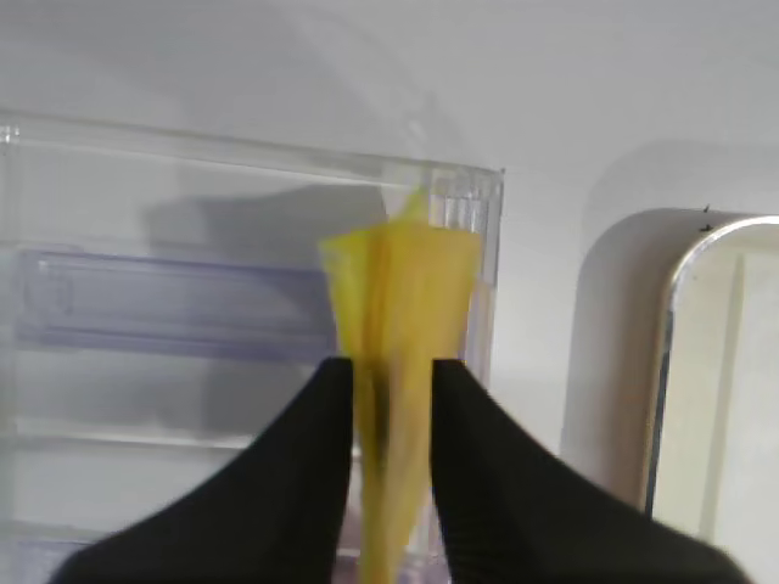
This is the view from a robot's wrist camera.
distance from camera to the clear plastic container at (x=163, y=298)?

21.5 cm

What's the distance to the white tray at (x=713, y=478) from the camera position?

21.3 cm

